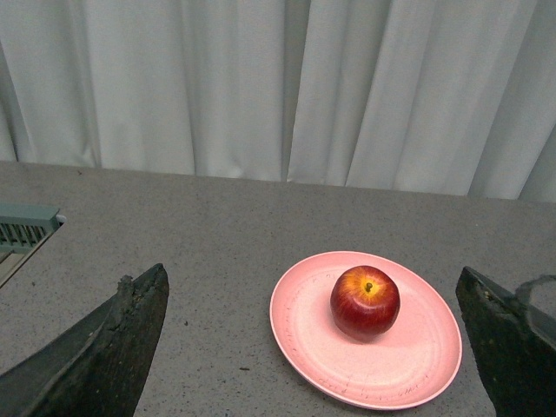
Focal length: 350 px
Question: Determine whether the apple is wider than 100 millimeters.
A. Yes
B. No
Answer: B

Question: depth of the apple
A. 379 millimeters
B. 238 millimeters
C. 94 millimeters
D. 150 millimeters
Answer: A

